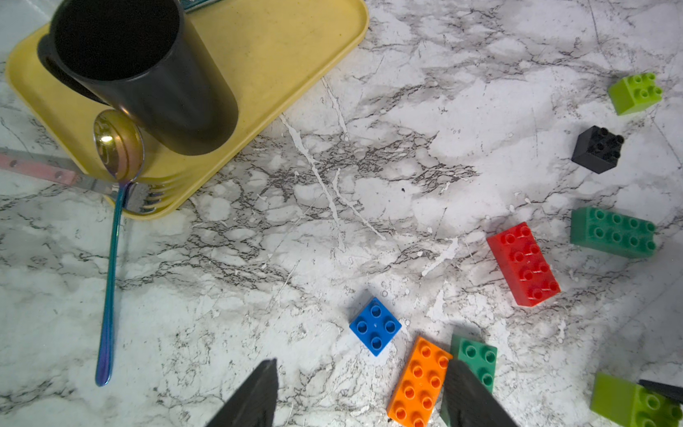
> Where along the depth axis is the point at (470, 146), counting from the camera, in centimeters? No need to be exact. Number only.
27
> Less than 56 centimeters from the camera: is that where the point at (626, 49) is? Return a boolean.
true
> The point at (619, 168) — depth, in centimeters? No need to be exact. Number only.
26
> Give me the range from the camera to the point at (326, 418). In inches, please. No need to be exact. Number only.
9
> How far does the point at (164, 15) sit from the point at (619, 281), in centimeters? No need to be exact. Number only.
44
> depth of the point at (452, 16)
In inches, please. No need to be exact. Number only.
12
